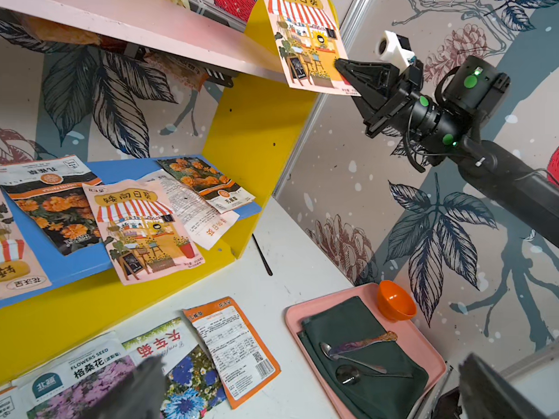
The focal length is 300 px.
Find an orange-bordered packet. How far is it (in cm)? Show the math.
Pixel: (247, 365)
Edges: (212, 302), (258, 391)
Size in pixels = sqrt((258 - 212)^2 + (391 - 302)^2) = 100 px
True size: about 16.7 cm
Distance from the camera = focal length * true size / size in pixels = 300 * 16.7 / 100 = 50.1 cm
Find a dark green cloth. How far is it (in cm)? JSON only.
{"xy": [379, 399], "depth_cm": 57.0}
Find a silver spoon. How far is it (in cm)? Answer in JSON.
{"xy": [349, 375], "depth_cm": 58.7}
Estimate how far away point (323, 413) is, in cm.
51.0
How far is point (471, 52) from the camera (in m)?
0.72
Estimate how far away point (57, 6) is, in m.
0.20
